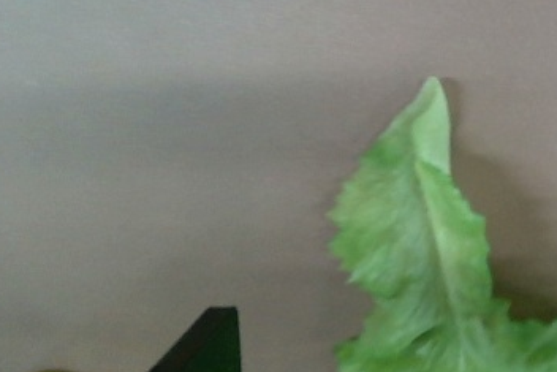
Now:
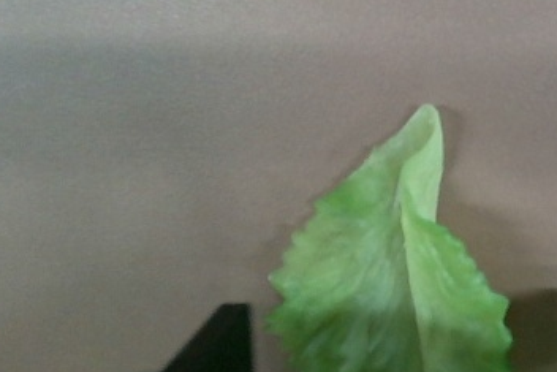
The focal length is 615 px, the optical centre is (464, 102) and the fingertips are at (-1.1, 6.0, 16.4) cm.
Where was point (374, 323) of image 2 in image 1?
[408, 246]
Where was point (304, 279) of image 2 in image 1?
[354, 215]
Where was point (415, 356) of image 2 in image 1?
[439, 271]
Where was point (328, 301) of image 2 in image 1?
[373, 230]
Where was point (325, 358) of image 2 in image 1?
[375, 274]
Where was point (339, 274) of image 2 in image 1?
[379, 211]
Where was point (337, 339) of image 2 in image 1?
[383, 259]
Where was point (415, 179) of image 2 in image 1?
[425, 134]
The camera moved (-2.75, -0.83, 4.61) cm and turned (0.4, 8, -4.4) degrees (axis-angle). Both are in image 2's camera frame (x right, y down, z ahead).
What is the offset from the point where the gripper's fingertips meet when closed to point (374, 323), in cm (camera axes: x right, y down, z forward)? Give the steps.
Same point in image 1: (408, 246)
Lens distortion: small
Corrected for the turn = (408, 246) rotated by (-0.4, -8, 4.4) degrees = (308, 246)
Disparity in y = 246 - 323 = -77 px
Pixels from centre = 246 - 102 = 144 px
Depth = (focal length * move down - pixels from centre * move ahead) / disparity = (615 * (-0.83) - 144 * 4.61) / (-77) = (-510.45 - 663.84) / (-77) = -1174.29 / (-77) = 15.3 cm
Right of the camera = (x - centre x) * depth / focal length = (374 - 464) * 15.3 / 615 = -2.2 cm
Down from the camera = (y - centre y) * depth / focal length = (323 - 102) * 15.3 / 615 = 5.5 cm
Offset = (right, down, depth) - fingertips = (-2.2, 5.5, 15.3) - (-1.1, 6.0, 16.4) = (-1.1, -0.5, -1.1) cm
Between the fingers? yes
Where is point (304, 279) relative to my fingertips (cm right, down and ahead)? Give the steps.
Same point in image 1: (354, 215)
Lens distortion: small
Corrected for the turn = (354, 215) rotated by (-0.4, -8, 4.4) degrees = (253, 211)
Disparity in y = 211 - 279 = -68 px
Pixels from centre = 211 - 102 = 109 px
Depth = (focal length * move down - pixels from centre * move ahead) / disparity = (615 * (-0.83) - 109 * 4.61) / (-68) = (-510.45 - 502.49) / (-68) = -1012.94 / (-68) = 14.9 cm
Right of the camera = (x - centre x) * depth / focal length = (304 - 464) * 14.9 / 615 = -3.9 cm
Down from the camera = (y - centre y) * depth / focal length = (279 - 102) * 14.9 / 615 = 4.3 cm
Offset = (right, down, depth) - fingertips = (-3.9, 4.3, 14.9) - (-1.1, 6.0, 16.4) = (-2.8, -1.7, -1.5) cm
Between the fingers? no
